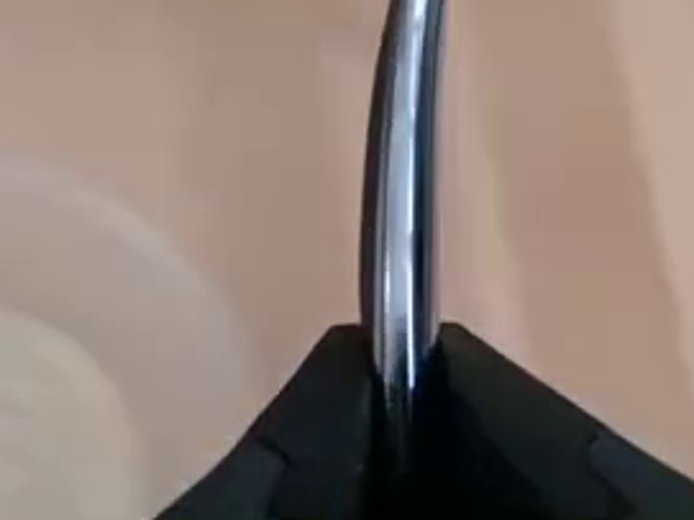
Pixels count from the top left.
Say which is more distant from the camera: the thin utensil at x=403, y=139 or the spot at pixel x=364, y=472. the thin utensil at x=403, y=139
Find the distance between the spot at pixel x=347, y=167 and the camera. around 9.9 in
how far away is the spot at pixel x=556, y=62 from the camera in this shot around 10.6 in
